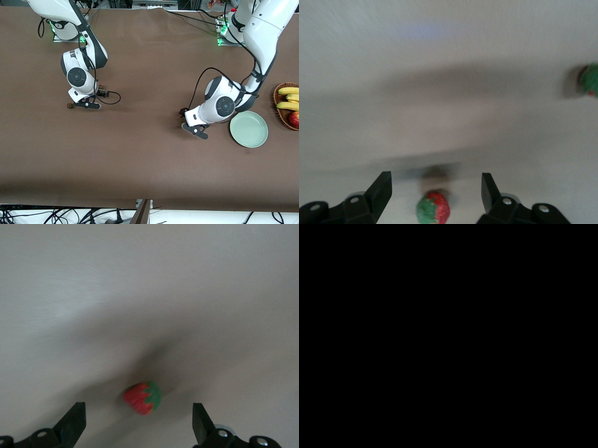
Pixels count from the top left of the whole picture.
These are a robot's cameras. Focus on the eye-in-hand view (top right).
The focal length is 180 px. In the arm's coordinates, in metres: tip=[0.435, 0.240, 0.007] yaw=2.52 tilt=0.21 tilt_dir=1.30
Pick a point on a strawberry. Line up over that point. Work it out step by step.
Strawberry: pixel (433, 208)
Going straight down, the gripper lands at: (437, 169)
Error right in the image ≈ -0.005 m
Error up in the image ≈ -0.029 m
Image right, in the arm's axes = (cos(yaw), sin(yaw)) = (cos(2.52), sin(2.52)) = (-0.813, 0.582)
Image up, in the arm's axes = (-sin(yaw), cos(yaw)) = (-0.582, -0.813)
Move = error right · image right + error up · image up = -0.005 · (-0.813, 0.582) + (-0.029) · (-0.582, -0.813) = (0.021, 0.021) m
Target = tip + move = (0.435, 0.240) + (0.021, 0.021) = (0.456, 0.261) m
Distance to move = √(0.021² + 0.021²) = 0.030 m
Lined up before the move (within 0.02 m)? 0.030 ≥ 0.02, so no
